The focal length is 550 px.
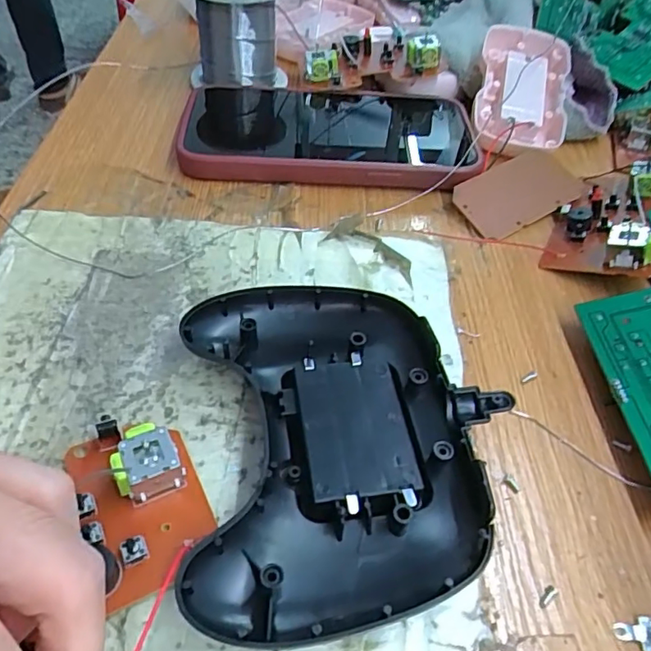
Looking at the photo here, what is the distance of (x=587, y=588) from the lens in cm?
17.0

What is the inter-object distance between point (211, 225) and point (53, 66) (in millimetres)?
1851

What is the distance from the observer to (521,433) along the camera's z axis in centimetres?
20.5

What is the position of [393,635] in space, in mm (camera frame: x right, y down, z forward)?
(19, 88, 155)

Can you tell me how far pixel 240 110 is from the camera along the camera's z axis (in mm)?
358

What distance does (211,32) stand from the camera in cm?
33.5

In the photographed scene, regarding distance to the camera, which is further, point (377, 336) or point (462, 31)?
point (462, 31)

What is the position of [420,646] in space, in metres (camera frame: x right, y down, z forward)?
(0.026, 0.090, 0.154)

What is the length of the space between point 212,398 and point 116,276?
0.079m

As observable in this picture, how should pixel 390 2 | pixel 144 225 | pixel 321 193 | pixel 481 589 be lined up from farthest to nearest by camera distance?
pixel 390 2
pixel 321 193
pixel 144 225
pixel 481 589

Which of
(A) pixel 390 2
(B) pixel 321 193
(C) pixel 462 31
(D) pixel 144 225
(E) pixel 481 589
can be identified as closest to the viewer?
(E) pixel 481 589

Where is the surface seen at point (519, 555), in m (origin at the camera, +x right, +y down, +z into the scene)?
(0.062, 0.073, 0.175)

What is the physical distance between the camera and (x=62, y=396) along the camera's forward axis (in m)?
0.200

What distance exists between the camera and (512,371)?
8.86 inches

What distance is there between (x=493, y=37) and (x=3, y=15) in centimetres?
230.9

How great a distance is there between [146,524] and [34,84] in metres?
2.074

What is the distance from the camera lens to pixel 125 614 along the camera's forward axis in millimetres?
154

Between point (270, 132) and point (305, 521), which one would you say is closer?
point (305, 521)

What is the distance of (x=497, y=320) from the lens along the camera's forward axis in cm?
24.3

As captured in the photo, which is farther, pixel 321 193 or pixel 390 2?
pixel 390 2

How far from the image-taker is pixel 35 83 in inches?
71.87

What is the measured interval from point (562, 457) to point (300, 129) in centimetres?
27.4

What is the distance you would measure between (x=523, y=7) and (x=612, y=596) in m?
0.367
